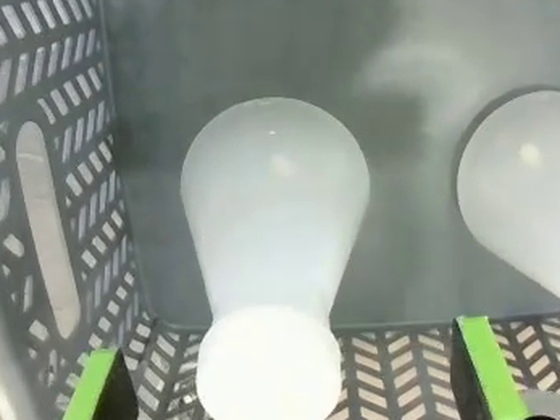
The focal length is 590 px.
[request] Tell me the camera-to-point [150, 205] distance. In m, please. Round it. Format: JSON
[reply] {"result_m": 0.28}
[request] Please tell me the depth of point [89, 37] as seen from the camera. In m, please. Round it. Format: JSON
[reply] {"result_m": 0.23}
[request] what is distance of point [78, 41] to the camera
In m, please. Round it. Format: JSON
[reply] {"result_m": 0.22}
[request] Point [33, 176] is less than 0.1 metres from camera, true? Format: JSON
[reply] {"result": false}
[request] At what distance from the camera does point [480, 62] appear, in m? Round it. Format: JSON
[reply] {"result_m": 0.25}
